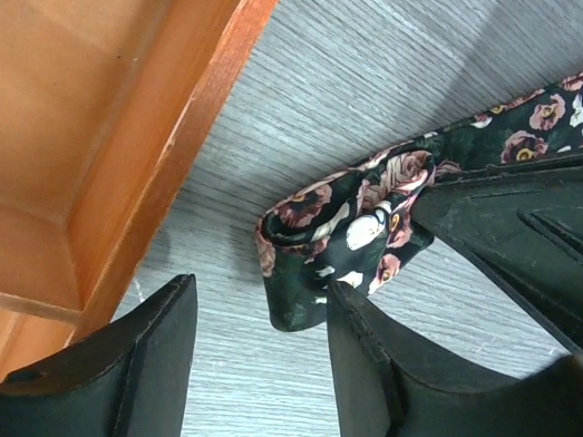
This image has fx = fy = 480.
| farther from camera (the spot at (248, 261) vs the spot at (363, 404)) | the spot at (248, 261) |
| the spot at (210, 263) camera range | 0.16m |
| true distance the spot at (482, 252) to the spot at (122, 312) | 0.12m |
